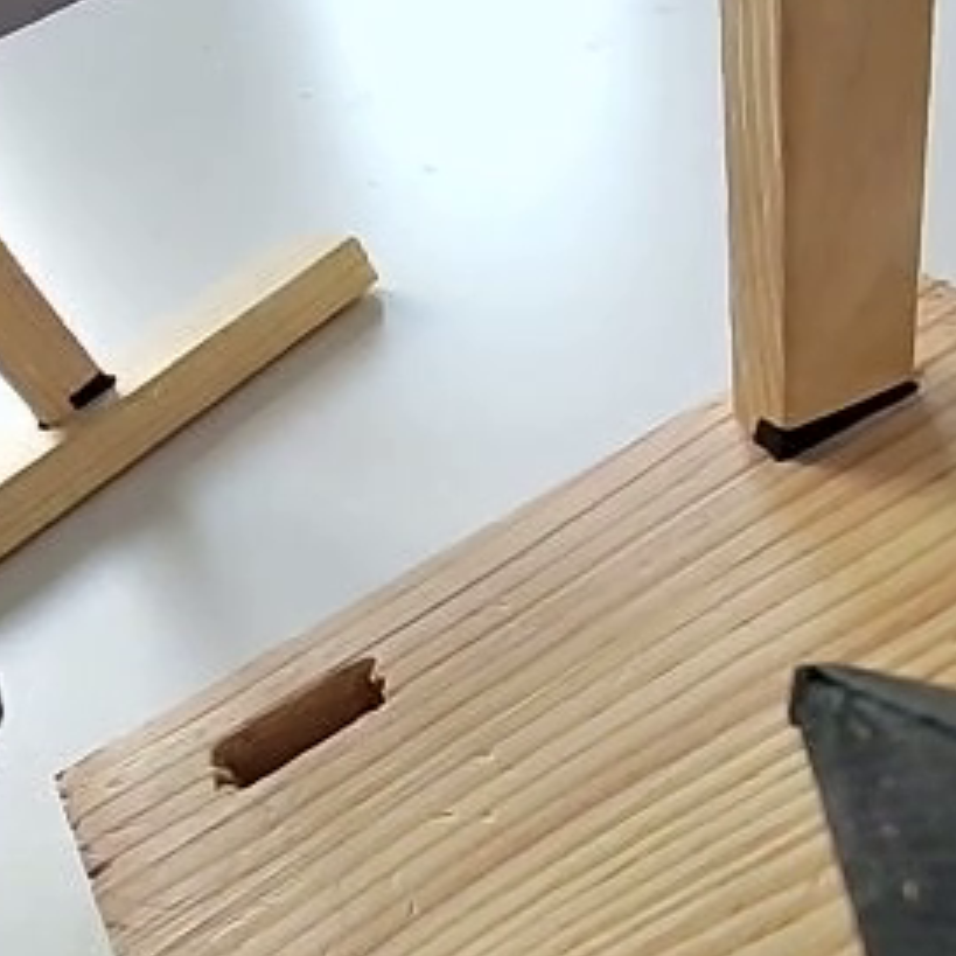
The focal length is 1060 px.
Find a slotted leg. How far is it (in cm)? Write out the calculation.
Pixel: (828, 8)
Edge pixels: (727, 97), (930, 90)
Apparent span = sqrt((930 - 727)^2 + (97 - 90)^2) = 203 px
Real span ≈ 3.6 cm
Distance from the camera = focal length * real span / apparent span = 1060 * 3.6 / 203 = 18.8 cm
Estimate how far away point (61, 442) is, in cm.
32.1
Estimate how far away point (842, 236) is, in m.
0.20
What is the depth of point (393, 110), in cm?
46.0
